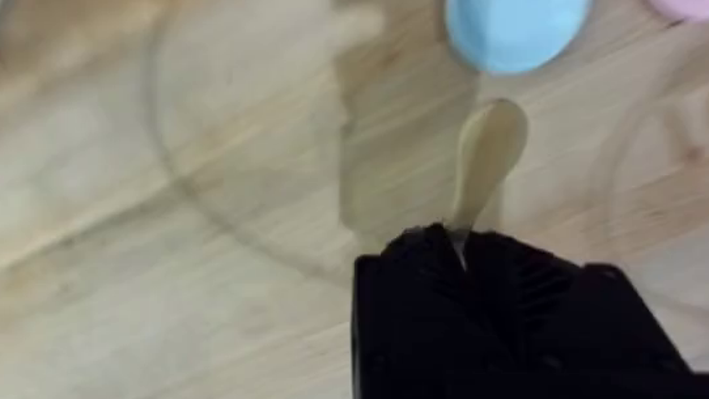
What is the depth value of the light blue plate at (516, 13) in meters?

0.284 meters.

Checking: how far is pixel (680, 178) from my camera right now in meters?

0.319 meters.

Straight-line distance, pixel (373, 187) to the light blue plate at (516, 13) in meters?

0.136 meters.

